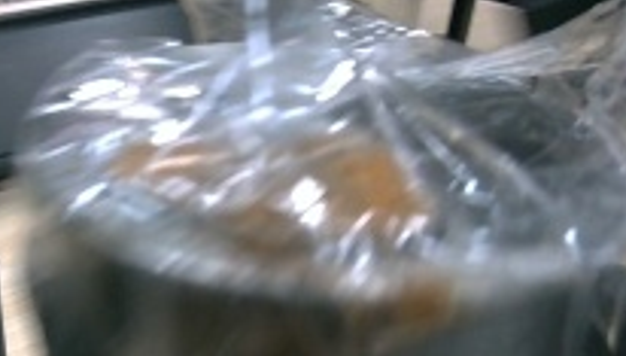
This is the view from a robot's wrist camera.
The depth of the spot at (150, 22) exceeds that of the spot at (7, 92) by 119mm.
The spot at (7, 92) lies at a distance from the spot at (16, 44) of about 79mm.
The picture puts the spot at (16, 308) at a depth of 190mm.
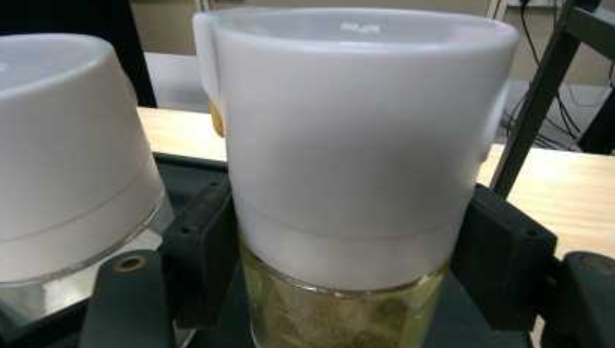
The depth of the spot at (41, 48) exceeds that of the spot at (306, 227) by 37mm.
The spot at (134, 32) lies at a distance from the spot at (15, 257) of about 1301mm.
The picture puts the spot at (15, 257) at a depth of 82mm.
